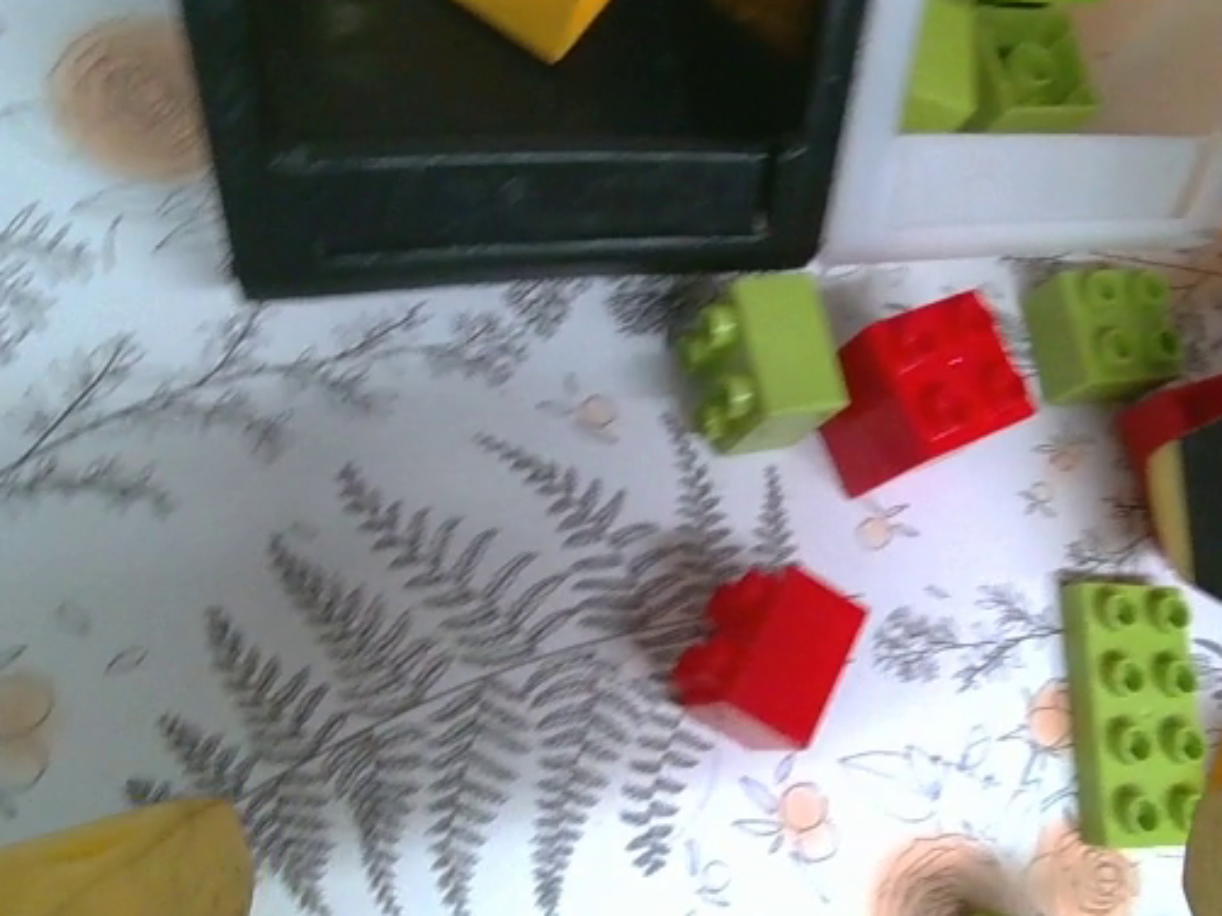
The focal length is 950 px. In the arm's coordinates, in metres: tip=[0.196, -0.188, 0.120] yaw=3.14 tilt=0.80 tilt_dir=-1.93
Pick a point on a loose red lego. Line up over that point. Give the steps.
Loose red lego: pixel (768, 654)
Where the gripper would land: (534, 803)
Error right in the picture ≈ 0.039 m
Error up in the picture ≈ 0.028 m
Picture right, in the arm's axes = (cos(yaw), sin(yaw)) = (cos(3.14), sin(3.14)) = (-1.000, 0.002)
Picture up, in the arm's axes = (-sin(yaw), cos(yaw)) = (-0.002, -1.000)
Move = error right * picture right + error up * picture up = 0.039 * (-1.000, 0.002) + 0.028 * (-0.002, -1.000) = (-0.039, -0.028) m
New position = tip + move = (0.196, -0.188) + (-0.039, -0.028) = (0.157, -0.216) m
Distance to move = sqrt((-0.039)^2 + (-0.028)^2) = 0.048 m
Already lined up (within 0.02 m)? 0.048 >= 0.02, so no
